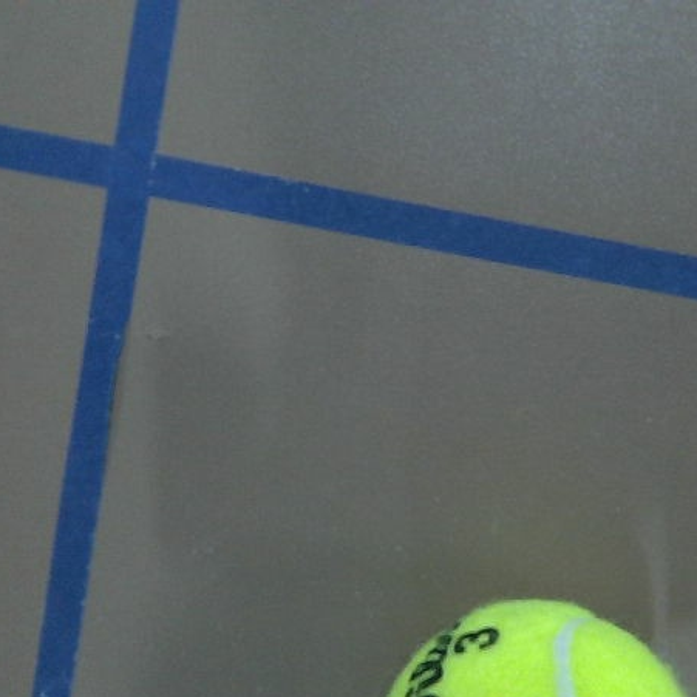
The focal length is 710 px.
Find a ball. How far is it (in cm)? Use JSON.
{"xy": [524, 671], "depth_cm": 13.3}
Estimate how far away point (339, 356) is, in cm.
17.5
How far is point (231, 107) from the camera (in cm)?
17.0
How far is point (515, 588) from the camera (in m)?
0.181
